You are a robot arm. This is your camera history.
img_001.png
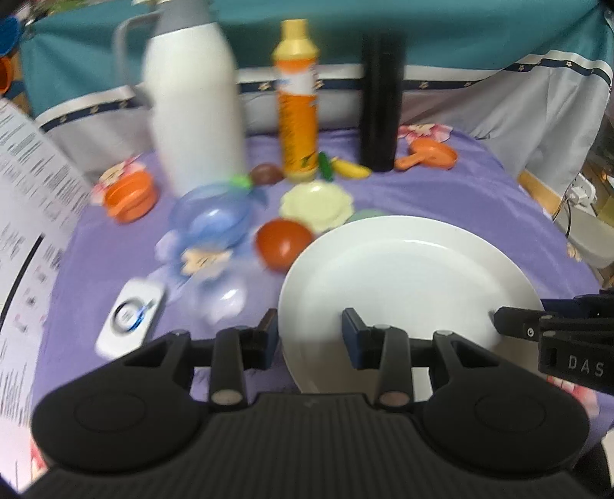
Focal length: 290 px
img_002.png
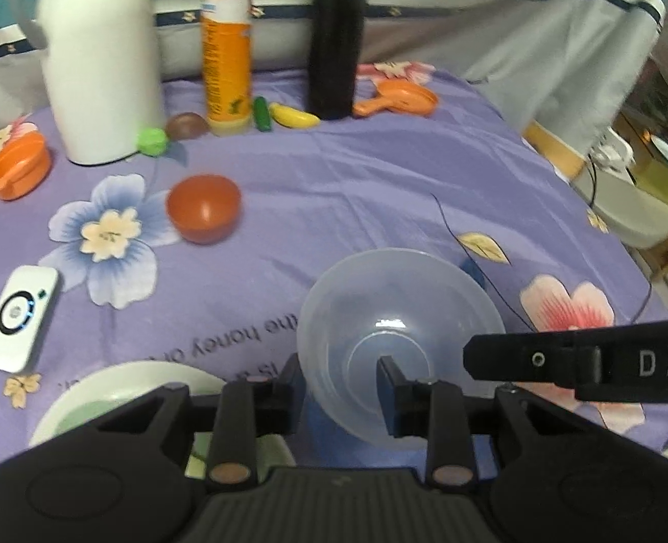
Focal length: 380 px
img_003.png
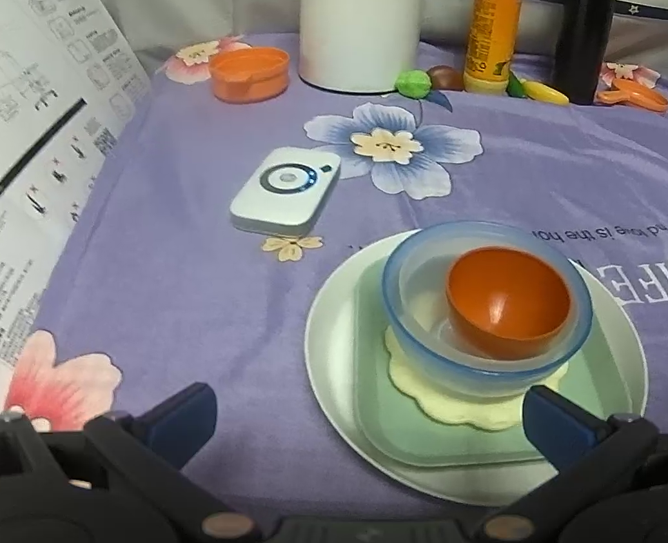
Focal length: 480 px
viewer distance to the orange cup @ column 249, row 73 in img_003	18.3 inches.
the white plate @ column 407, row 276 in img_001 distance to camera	7.5 inches.
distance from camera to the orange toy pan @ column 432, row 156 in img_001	18.7 inches.
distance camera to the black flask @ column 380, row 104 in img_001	14.5 inches.
